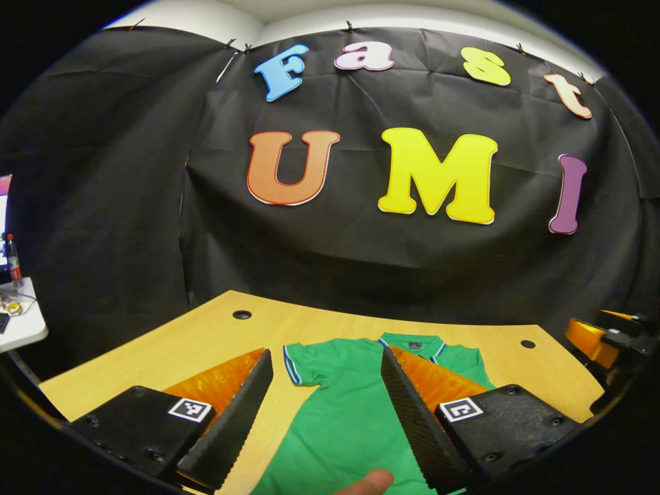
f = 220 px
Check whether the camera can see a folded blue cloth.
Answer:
no
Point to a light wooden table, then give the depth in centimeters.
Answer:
(203, 344), 37.6 centimeters
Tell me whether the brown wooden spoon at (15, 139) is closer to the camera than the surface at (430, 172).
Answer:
not visible
